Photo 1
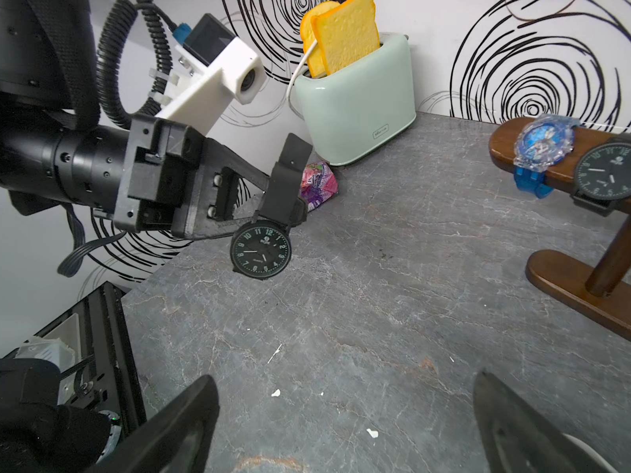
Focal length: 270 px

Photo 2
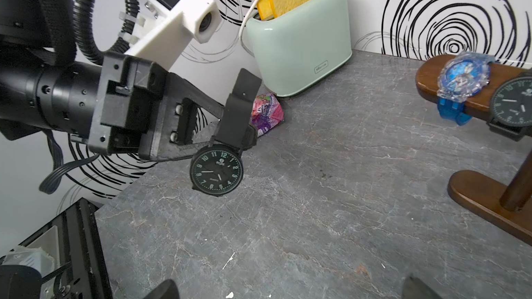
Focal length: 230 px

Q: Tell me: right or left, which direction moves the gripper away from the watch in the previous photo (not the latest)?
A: Left.
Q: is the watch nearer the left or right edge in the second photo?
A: Right.
